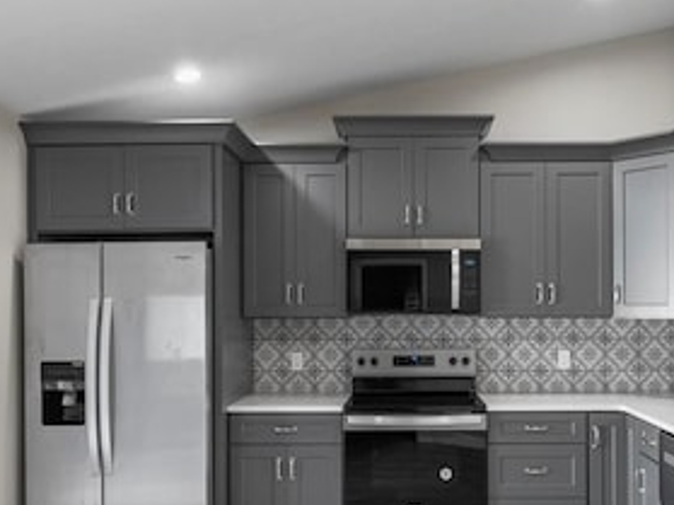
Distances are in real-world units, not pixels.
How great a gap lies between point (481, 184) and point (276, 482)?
6.94 feet

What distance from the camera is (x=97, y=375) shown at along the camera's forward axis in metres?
3.92

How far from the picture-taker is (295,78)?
14.2 feet

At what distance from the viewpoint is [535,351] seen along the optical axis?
4.67 meters

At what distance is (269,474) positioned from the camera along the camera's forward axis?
4.15 meters

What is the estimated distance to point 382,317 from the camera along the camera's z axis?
478cm

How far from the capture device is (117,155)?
420 cm

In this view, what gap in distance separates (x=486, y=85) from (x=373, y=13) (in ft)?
4.72

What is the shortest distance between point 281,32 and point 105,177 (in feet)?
4.28

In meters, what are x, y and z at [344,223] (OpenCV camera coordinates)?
(0.06, -0.17, 4.52)

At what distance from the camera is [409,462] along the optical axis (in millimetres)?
4018

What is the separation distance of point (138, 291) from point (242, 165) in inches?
41.6

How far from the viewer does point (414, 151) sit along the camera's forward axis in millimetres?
4464

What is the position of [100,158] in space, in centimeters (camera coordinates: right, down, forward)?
(-126, -50, 422)

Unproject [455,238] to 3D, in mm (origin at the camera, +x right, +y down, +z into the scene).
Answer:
(719, -81, 4409)

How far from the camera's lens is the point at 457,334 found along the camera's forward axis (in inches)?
185

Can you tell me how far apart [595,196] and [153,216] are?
2571 mm

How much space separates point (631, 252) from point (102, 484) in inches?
125
